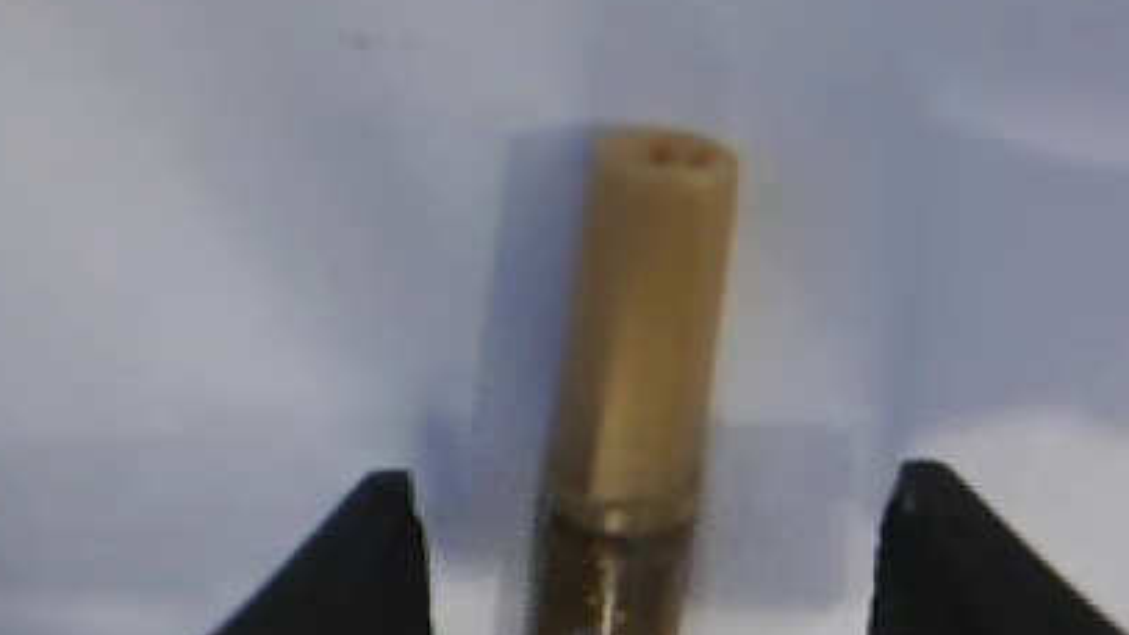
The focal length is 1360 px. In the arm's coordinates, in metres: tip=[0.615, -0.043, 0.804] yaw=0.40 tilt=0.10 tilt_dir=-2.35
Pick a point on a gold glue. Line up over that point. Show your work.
Gold glue: at (628, 525)
Spot straight below the gripper: (642, 505)
Gap right in the picture ≈ -0.001 m
Gap up in the picture ≈ 0.003 m
Picture right, in the arm's axes = (cos(yaw), sin(yaw)) = (cos(0.40), sin(0.40)) = (0.921, 0.389)
Picture up, in the arm's axes = (-sin(yaw), cos(yaw)) = (-0.389, 0.921)
Move = gap right * picture right + gap up * picture up = -0.001 * (0.921, 0.389) + 0.003 * (-0.389, 0.921) = (-0.002, 0.002) m
Goal = tip + move = (0.615, -0.043) + (-0.002, 0.002) = (0.613, -0.041) m
Distance to move = sqrt((-0.002)^2 + 0.002^2) = 0.003 m
Lined up to begin with (within 0.02 m)? 0.003 < 0.02, so yes
